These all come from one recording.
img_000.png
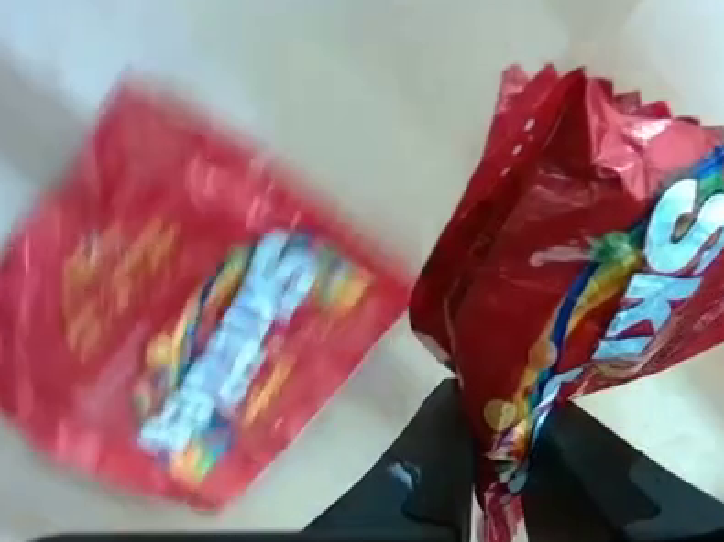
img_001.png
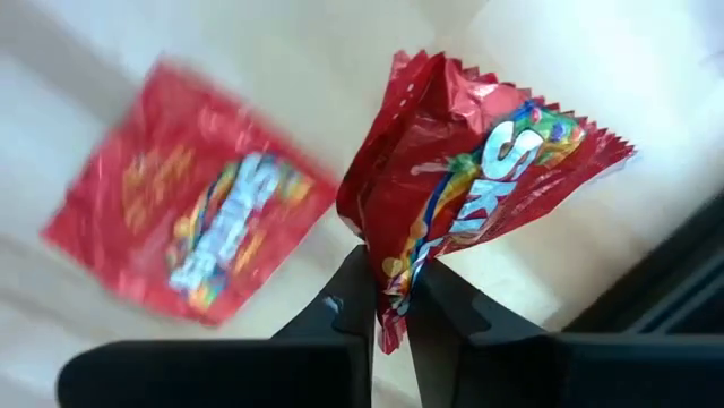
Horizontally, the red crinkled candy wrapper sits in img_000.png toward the left.
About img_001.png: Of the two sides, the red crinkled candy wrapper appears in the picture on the left.
